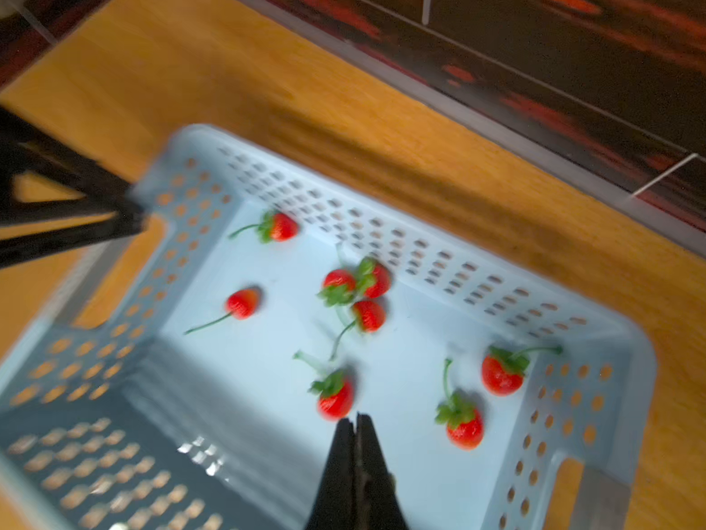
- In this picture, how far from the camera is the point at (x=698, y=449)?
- Approx. 20.5 centimeters.
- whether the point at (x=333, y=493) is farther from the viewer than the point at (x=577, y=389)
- No.
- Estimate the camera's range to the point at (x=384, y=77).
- Approx. 31.7 centimeters.
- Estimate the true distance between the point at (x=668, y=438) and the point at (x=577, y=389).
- Approx. 9.6 centimeters.
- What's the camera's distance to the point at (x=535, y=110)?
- Approx. 28.6 centimeters.
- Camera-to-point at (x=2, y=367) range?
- Approx. 16.4 centimeters.
